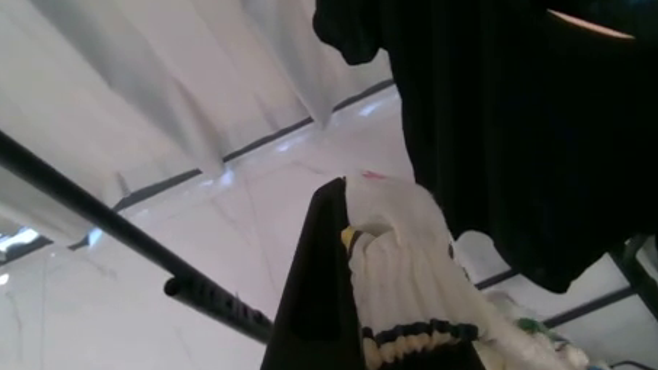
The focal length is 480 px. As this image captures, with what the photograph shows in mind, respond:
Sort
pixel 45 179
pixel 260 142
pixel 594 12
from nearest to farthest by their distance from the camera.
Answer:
pixel 594 12 < pixel 45 179 < pixel 260 142

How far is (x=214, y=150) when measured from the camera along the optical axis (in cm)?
153.7

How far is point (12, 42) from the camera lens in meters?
1.066

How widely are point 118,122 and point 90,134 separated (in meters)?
0.109

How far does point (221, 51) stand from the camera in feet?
4.301

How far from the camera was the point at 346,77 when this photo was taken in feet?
4.964

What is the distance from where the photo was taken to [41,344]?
1.455m

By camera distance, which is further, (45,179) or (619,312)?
(619,312)

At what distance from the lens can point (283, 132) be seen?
1582 mm

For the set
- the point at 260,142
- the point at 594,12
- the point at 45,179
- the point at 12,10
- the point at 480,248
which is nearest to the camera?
the point at 594,12

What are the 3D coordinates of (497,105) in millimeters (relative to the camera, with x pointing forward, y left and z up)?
(428, -150, 71)

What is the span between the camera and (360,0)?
1.410 ft

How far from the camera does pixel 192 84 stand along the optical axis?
137.6 centimetres

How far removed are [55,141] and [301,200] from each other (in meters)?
0.763

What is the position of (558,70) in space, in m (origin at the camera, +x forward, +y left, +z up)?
(0.371, -0.177, 0.088)

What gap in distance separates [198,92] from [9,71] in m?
0.485

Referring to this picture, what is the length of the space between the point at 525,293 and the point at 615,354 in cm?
21.7

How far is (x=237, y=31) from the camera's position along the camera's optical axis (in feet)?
4.166

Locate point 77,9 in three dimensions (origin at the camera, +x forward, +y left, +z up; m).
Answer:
(1.070, 0.580, 0.406)

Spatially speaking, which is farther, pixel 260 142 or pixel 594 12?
pixel 260 142

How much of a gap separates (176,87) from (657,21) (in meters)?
1.252

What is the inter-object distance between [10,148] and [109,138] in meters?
1.173
